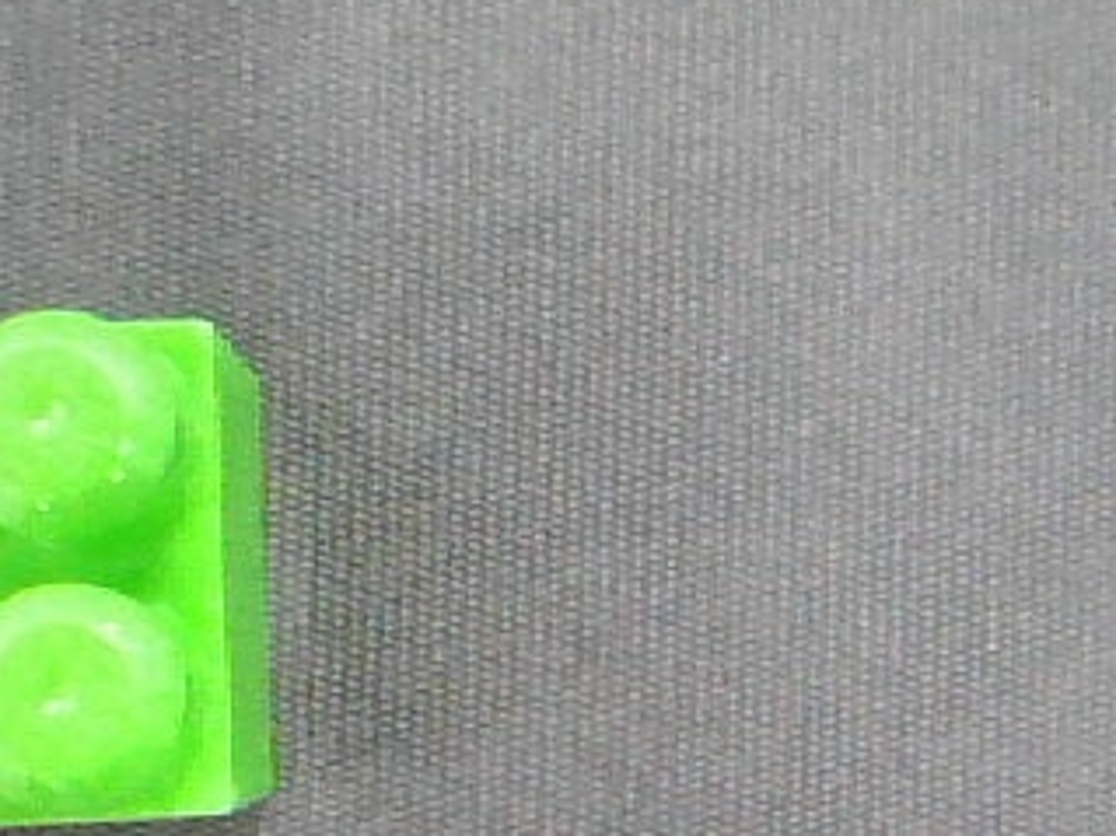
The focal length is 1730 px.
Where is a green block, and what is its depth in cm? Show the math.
Location: (103, 438)
Opposite edges: (96, 317), (116, 820)
Span in the image = sqrt((116 - 96)^2 + (820 - 317)^2) = 503 px
Real span: about 6.0 cm
Distance = focal length * real span / span in the image = 1730 * 6.0 / 503 = 20.6 cm
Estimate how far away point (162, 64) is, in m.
0.249
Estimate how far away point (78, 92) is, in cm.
24.9
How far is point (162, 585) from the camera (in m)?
0.217
